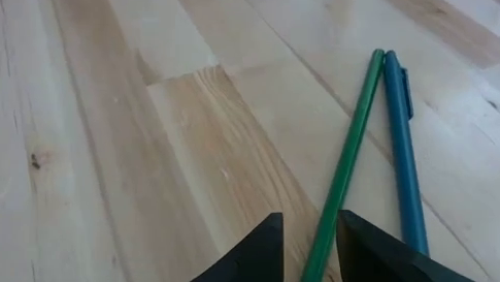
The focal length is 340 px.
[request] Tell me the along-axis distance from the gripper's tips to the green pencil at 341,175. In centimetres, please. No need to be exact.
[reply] 4
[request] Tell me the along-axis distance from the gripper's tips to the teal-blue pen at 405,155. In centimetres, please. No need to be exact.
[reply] 5
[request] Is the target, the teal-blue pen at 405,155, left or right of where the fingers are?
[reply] right
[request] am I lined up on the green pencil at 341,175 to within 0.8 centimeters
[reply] Nope.
